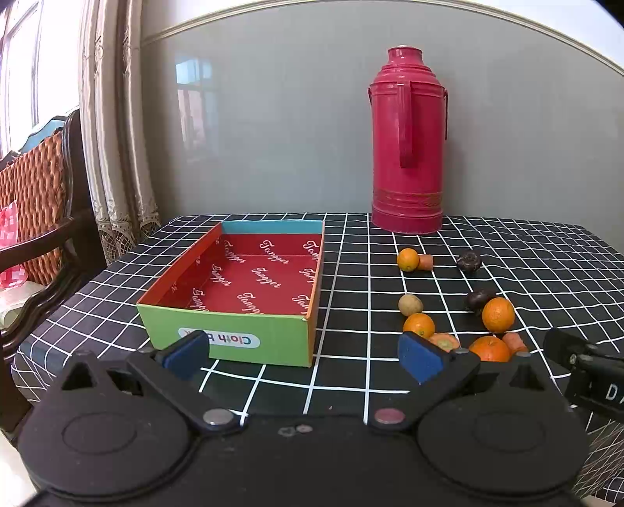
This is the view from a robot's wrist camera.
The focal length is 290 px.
Operator: Depth estimate for point (353, 170), please. Give it in millimeters. Answer in JSON.
Robot: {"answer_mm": 638}
Operator: At what distance from the camera does point (224, 172) appear? Give it in millimeters. Answer in JSON.
Robot: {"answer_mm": 690}
Operator: Report the depth value at point (138, 291). Give it in millimeters. Answer in JSON.
Robot: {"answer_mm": 376}
